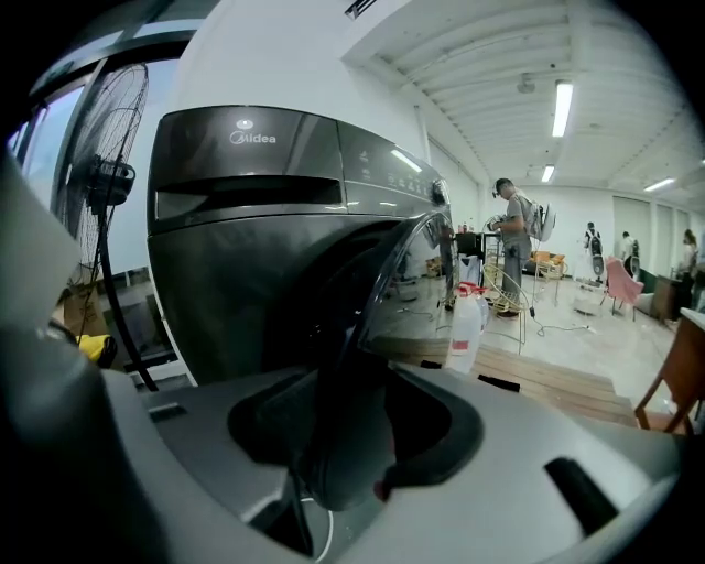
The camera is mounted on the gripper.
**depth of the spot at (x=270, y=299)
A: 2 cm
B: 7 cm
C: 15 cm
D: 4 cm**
C

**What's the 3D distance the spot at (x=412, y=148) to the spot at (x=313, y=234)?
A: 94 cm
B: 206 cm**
B

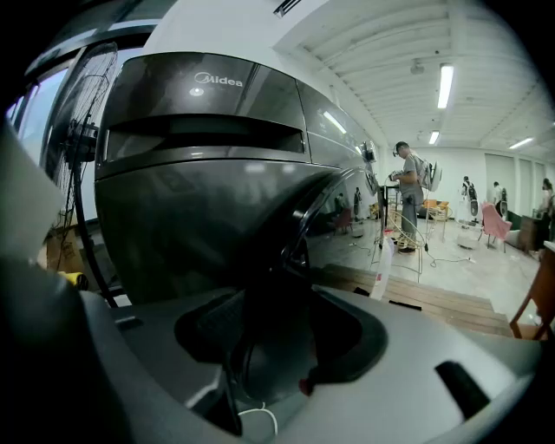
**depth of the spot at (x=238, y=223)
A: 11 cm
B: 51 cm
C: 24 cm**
A

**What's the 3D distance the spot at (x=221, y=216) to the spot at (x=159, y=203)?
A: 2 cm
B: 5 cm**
B

